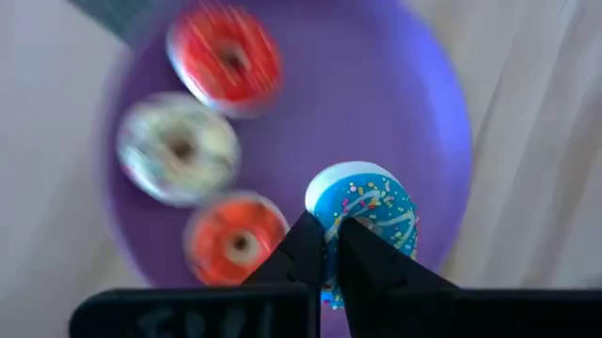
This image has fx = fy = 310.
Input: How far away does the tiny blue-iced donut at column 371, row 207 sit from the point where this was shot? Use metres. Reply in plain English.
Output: Measured from the camera, the tiny blue-iced donut at column 371, row 207 is 0.101 metres away.
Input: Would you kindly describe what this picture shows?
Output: A black gripper is at a blue-iced donut with sprinkles on a purple plate, which also holds a red, a whitish and an orange-red donut.
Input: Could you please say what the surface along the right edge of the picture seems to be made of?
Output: It seems to be made of light wood or a wood-look material.
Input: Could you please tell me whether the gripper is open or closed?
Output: The gripper looks closed or nearly closed, with its fingertips close together.
